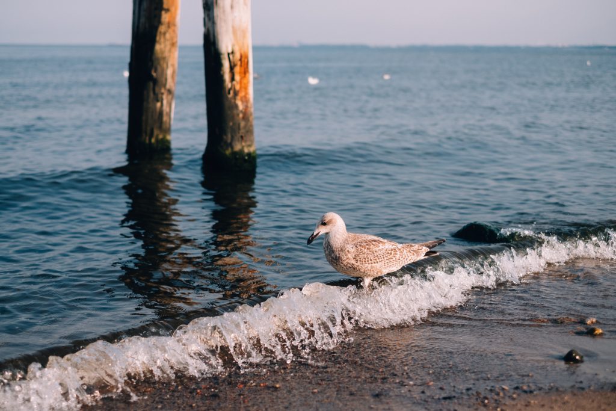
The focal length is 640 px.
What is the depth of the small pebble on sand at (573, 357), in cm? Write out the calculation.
Edge pixels: (562, 357), (583, 357)
Actual span ≈ 17.3 cm
Span in pixels = 583 - 562 = 21 px
Distance from the camera = focal length · actual span / span in pixels = 640 · 17.3 / 21 = 527.2 cm
